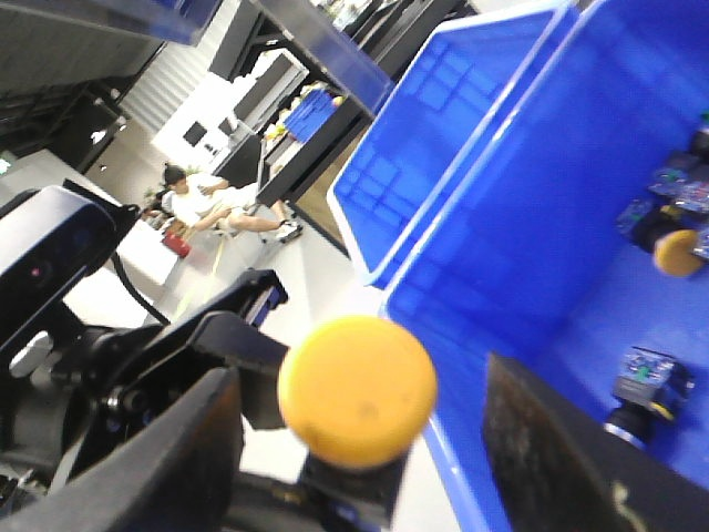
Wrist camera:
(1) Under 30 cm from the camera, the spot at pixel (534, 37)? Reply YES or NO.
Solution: NO
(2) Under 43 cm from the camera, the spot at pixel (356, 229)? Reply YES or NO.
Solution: NO
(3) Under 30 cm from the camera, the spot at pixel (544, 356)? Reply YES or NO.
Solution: NO
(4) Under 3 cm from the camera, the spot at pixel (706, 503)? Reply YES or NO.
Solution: NO
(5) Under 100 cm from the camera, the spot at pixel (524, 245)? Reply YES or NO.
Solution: YES
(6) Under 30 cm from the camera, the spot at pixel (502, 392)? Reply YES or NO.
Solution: YES
